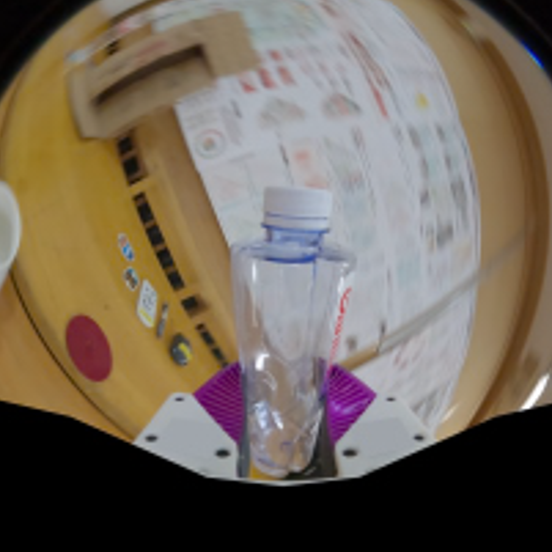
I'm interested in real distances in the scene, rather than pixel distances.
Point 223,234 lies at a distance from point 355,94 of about 62.9 centimeters.
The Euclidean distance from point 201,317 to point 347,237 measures 52.1 centimeters.
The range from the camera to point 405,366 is 108.3 centimeters.
